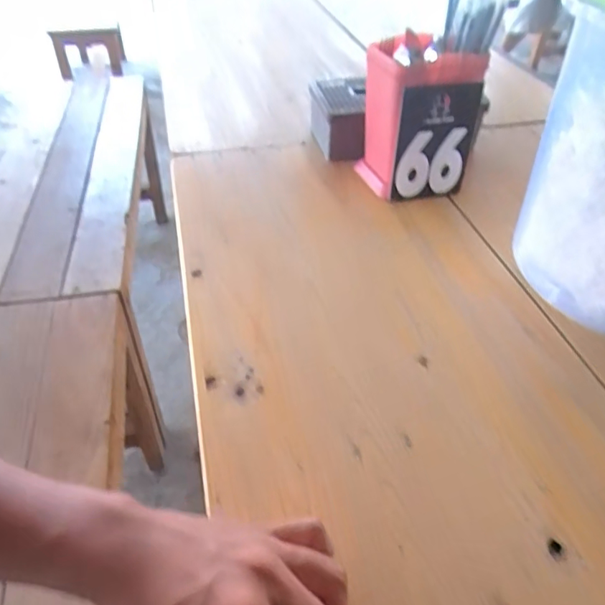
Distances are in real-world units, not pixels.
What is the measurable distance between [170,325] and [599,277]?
1.23 m

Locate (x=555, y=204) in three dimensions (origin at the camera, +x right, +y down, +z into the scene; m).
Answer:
(0.234, -0.091, 0.471)

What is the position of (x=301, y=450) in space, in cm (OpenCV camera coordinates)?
(-0.1, 11.5, 39.5)

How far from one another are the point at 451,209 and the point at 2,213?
0.90 m

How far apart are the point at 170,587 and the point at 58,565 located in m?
0.07

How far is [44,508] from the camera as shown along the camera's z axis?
0.31m

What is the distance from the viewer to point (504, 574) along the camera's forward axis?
333 millimetres

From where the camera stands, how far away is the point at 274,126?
33.19 inches

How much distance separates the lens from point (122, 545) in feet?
0.95

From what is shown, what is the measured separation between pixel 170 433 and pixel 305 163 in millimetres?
786

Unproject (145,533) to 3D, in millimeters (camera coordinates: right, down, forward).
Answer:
(-92, 135, 296)

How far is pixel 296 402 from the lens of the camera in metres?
0.42

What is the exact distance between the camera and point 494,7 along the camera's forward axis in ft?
1.72

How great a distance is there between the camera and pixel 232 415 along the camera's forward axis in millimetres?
412

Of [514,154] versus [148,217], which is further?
[148,217]

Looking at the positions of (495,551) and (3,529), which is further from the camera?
(495,551)

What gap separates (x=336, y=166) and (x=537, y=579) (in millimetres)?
522

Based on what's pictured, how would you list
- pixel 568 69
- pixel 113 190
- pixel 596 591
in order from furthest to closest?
pixel 113 190, pixel 568 69, pixel 596 591

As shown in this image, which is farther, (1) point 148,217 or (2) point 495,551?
(1) point 148,217

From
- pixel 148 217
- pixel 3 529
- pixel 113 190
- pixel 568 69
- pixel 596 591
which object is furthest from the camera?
pixel 148 217

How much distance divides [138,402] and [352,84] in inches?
28.54

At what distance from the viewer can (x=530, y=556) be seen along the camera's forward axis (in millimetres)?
342

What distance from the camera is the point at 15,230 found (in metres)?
0.98
